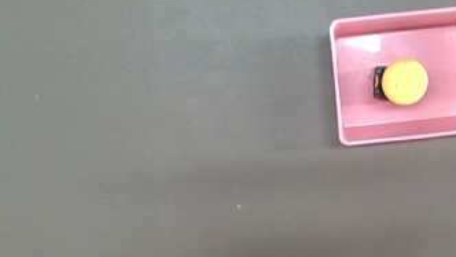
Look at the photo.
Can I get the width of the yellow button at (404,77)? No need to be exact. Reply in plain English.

4 cm

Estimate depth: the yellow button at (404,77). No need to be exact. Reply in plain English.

Maybe 45 cm.

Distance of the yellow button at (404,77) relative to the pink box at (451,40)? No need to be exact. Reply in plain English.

That's roughly 11 cm.

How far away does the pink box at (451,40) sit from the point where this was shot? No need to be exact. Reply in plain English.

53 cm, roughly.

